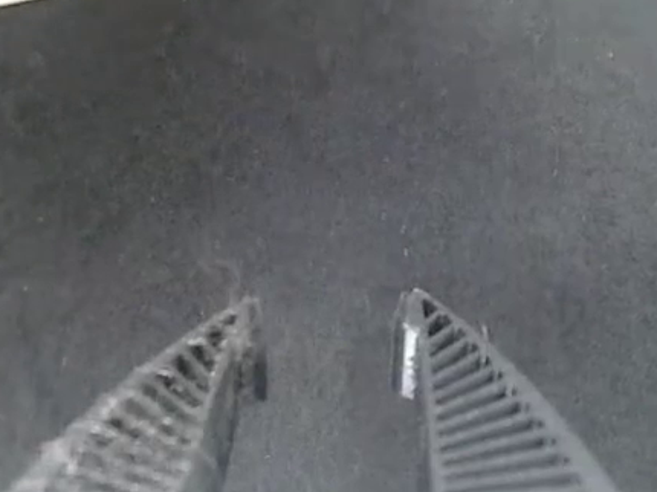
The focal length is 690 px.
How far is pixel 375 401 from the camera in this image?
0.609 feet

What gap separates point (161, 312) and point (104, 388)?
24mm

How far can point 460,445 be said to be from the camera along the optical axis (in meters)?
0.10

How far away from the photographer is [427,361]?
0.12 m

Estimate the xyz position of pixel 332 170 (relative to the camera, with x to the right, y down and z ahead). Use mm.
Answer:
(1, -22, 202)

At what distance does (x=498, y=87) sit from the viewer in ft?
0.70

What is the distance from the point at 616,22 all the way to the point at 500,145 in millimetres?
59

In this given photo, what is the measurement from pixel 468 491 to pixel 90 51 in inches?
6.82

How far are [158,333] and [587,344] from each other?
11.7cm

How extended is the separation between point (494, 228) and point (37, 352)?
13.0 cm

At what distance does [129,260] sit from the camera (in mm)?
192

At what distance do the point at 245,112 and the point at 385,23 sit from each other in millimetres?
53

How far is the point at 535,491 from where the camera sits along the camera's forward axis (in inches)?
3.55

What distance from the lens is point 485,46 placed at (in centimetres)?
21.6

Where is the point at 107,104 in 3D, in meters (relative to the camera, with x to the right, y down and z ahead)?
(-0.065, -0.042, 0.204)

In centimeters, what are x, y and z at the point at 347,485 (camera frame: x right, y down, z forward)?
(0.5, 6.1, 18.0)

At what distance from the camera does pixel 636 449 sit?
185mm

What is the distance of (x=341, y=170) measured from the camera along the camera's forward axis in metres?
0.20
